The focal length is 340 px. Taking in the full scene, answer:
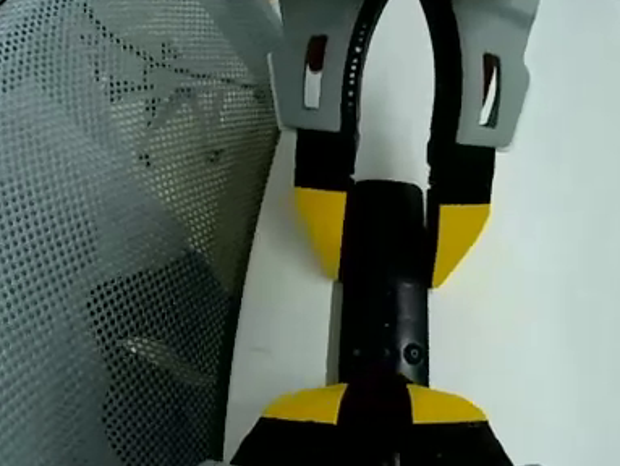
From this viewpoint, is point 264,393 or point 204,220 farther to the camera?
point 204,220

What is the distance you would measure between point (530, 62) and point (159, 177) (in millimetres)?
305

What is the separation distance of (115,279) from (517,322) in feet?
0.621

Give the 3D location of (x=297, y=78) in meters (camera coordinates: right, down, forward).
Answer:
(-0.006, -0.053, 0.109)

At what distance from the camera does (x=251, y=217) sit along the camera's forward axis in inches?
8.09

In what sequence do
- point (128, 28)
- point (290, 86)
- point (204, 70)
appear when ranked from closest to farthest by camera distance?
1. point (290, 86)
2. point (128, 28)
3. point (204, 70)

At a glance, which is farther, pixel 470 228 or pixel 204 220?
pixel 204 220

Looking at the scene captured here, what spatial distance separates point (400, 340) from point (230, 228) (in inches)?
4.51

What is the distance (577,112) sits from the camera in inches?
7.81

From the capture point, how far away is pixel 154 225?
15.8 cm

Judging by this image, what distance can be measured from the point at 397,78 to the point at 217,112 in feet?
0.423

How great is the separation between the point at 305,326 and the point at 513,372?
0.100 meters

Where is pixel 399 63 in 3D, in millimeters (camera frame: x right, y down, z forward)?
(64, -131, 233)

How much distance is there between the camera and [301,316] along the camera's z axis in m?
0.154

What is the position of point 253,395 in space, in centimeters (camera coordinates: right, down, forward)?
(-2.8, 7.2, 14.0)

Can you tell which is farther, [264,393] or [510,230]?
[510,230]

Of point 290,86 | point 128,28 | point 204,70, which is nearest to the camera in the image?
point 290,86

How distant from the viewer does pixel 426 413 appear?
0.259 feet

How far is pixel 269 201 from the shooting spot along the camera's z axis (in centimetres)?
18.5

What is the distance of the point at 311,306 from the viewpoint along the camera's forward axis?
15.6 cm

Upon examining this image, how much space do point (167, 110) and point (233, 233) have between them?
0.079 m

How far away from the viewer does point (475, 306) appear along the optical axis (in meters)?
0.146

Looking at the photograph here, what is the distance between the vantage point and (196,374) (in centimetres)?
16.1
